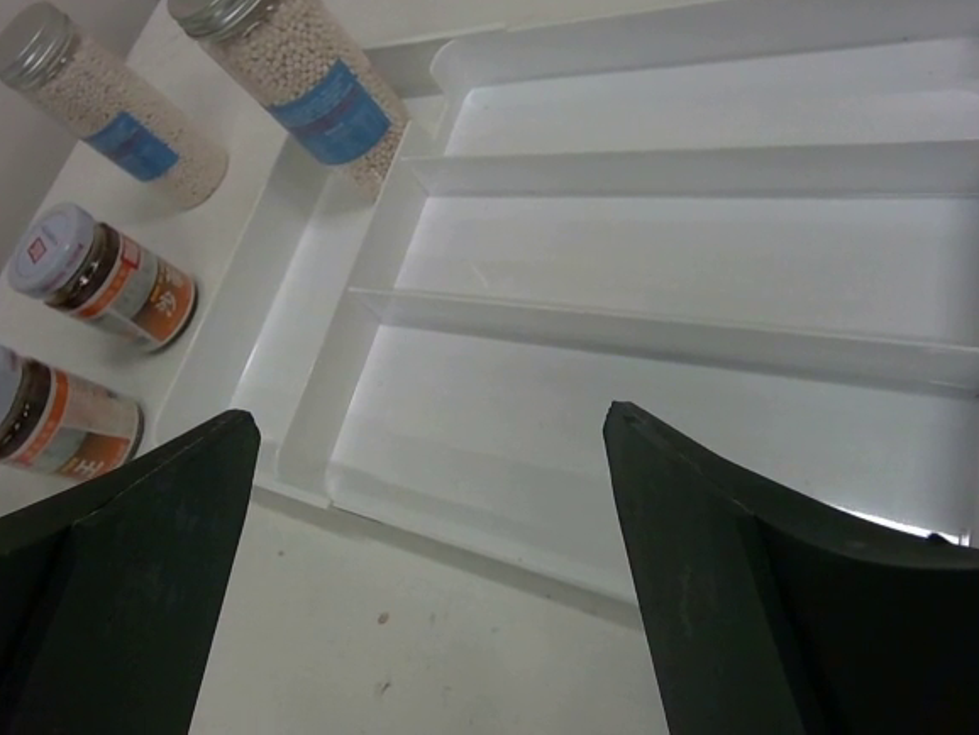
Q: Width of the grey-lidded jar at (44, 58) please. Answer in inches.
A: 2.2 in
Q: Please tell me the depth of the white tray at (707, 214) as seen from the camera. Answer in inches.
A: 11.7 in
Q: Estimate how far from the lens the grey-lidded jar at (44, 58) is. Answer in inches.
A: 15.6 in
